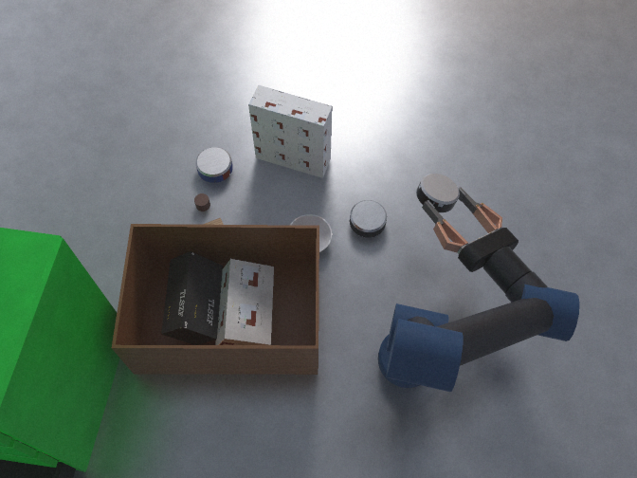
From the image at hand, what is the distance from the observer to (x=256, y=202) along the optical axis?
1577mm

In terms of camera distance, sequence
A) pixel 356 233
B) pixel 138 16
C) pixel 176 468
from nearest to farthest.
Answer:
pixel 176 468 < pixel 356 233 < pixel 138 16

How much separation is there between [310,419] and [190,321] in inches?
12.30

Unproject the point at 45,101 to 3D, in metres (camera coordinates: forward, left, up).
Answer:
(1.711, 0.692, 0.349)

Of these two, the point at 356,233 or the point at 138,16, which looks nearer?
the point at 356,233

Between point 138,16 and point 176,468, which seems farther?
point 138,16

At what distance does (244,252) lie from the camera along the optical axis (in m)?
1.456

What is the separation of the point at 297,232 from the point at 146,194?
0.429 meters

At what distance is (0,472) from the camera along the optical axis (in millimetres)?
1285

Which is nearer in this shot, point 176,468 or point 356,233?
point 176,468

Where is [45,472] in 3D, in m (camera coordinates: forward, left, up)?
(1.285, 0.518, -0.444)

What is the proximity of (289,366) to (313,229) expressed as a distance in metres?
0.279

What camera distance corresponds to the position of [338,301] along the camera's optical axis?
1463mm

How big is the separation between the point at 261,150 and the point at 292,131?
0.139m

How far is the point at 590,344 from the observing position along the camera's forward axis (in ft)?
4.656

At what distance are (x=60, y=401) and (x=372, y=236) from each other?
737 millimetres

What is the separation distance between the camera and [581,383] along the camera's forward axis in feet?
4.527

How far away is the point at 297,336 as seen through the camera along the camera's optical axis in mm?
1423

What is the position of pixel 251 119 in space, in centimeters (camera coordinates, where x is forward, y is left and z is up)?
(149.6, 14.9, 26.8)

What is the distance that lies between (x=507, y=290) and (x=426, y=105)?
643 mm

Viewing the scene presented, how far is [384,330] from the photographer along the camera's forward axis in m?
1.432

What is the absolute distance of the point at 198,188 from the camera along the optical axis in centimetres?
159.4

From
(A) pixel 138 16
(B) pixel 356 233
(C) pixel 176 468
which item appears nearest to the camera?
(C) pixel 176 468
